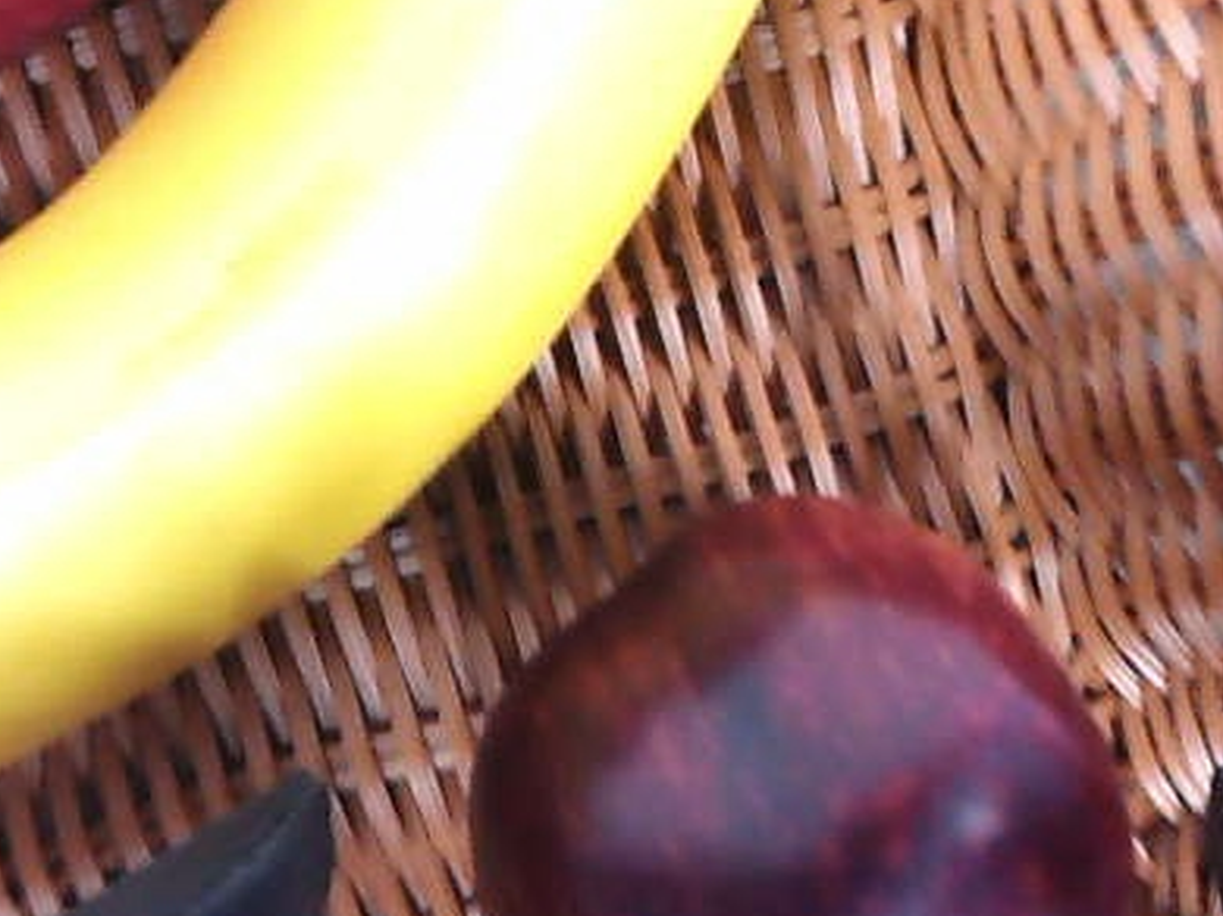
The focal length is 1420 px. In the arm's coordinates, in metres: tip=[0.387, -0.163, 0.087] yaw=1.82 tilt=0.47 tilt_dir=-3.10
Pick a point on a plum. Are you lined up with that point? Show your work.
Plum: pixel (798, 854)
Where the gripper would land: (787, 805)
Offset right in the image ≈ -0.001 m
Offset up in the image ≈ -0.003 m
Image right, in the arm's axes = (cos(yaw), sin(yaw)) = (cos(1.82), sin(1.82)) = (-0.247, 0.969)
Image up, in the arm's axes = (-sin(yaw), cos(yaw)) = (-0.969, -0.247)
Move = offset right × image right + offset up × image up = -0.001 × (-0.247, 0.969) + (-0.003) × (-0.969, -0.247) = (0.003, 0.000) m
New position = tip + move = (0.387, -0.163) + (0.003, 0.000) = (0.390, -0.163) m
Length of the move = √(0.003² + 0.000²) = 0.003 m
Lined up (within 0.02 m)? 0.003 < 0.02, so yes
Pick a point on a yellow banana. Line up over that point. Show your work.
Yellow banana: pixel (286, 302)
Where the gripper would land: (787, 805)
Offset right in the image ≈ -0.044 m
Offset up in the image ≈ 0.043 m
Image right, in the arm's axes = (cos(yaw), sin(yaw)) = (cos(1.82), sin(1.82)) = (-0.247, 0.969)
Image up, in the arm's axes = (-sin(yaw), cos(yaw)) = (-0.969, -0.247)
Move = offset right × image right + offset up × image up = -0.044 × (-0.247, 0.969) + 0.043 × (-0.969, -0.247) = (-0.031, -0.053) m
New position = tip + move = (0.387, -0.163) + (-0.031, -0.053) = (0.356, -0.216) m
Length of the move = √((-0.031)² + (-0.053)²) = 0.061 m
Lined up before the move (within 0.02 m)? 0.061 ≥ 0.02, so no
